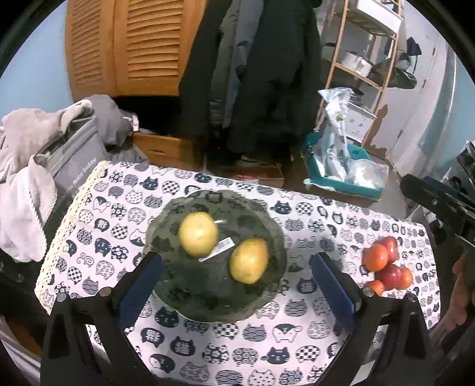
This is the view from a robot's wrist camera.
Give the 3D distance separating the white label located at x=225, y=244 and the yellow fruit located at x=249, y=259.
Roughly 0.085 metres
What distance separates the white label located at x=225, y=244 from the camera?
Roughly 0.343 metres
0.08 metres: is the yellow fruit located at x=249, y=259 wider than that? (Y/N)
N
